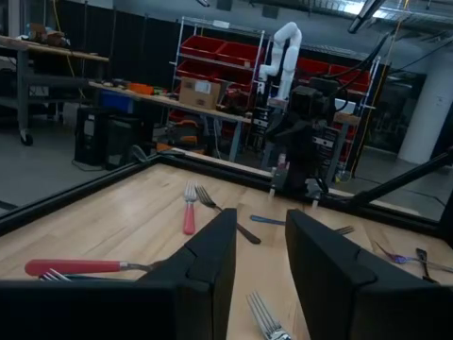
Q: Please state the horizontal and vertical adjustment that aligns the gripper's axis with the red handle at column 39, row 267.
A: Left 9.0 in and down 6.1 in
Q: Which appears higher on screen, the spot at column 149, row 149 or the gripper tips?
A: The spot at column 149, row 149
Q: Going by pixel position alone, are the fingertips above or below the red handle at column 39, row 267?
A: Above
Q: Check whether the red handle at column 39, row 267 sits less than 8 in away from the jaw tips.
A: No
